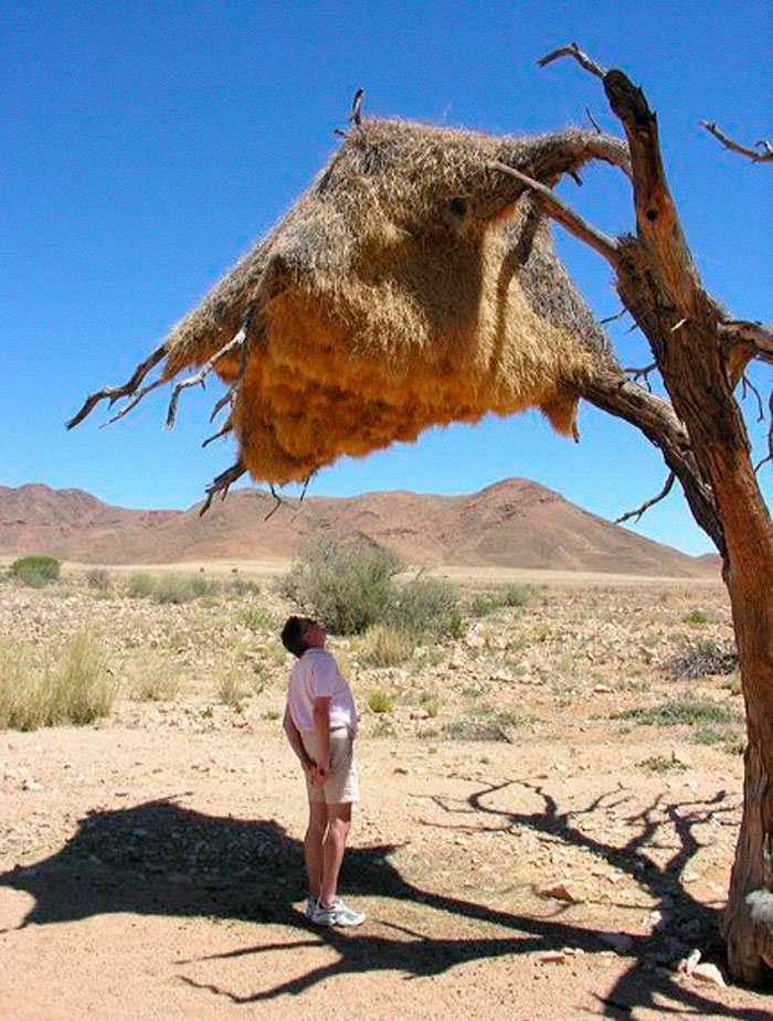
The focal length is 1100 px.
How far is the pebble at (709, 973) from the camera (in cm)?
528.1
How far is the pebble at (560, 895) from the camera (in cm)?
663.7
